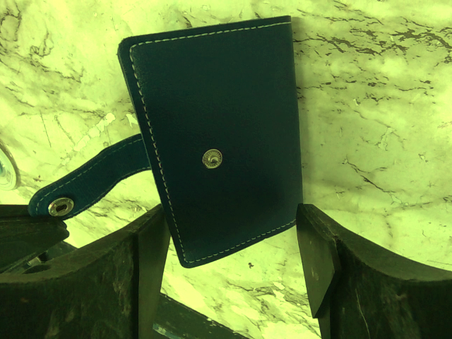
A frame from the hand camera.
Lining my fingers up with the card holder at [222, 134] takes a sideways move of 0.4 cm to the left.
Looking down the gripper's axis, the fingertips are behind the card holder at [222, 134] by 1.4 cm.
